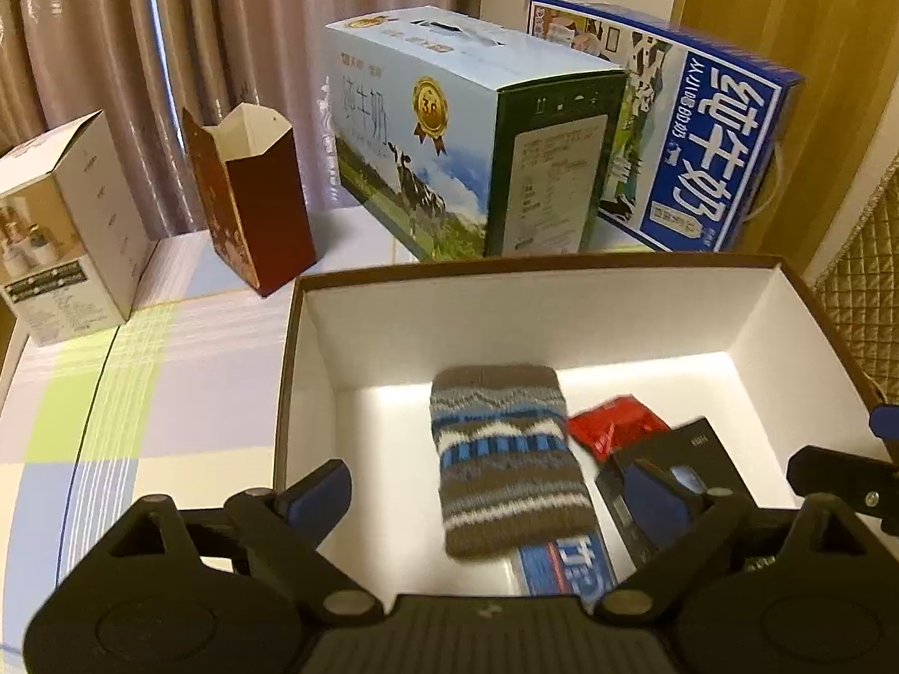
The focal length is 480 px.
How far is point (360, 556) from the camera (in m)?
0.270
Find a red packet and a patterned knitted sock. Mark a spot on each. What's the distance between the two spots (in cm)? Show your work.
Red packet: pixel (613, 425), depth ≈ 30.7 cm
Patterned knitted sock: pixel (508, 457), depth ≈ 27.5 cm
Difference across the image ≈ 7.3 cm
Depth difference = 30.7 − 27.5 = 3.2 cm
Distance = √(difference across the image² + depth difference²) = √(7.3² + 3.2²) = 8.0 cm
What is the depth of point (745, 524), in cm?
8.1
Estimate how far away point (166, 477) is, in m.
0.285
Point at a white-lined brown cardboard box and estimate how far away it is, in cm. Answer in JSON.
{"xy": [534, 322], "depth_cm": 32.0}
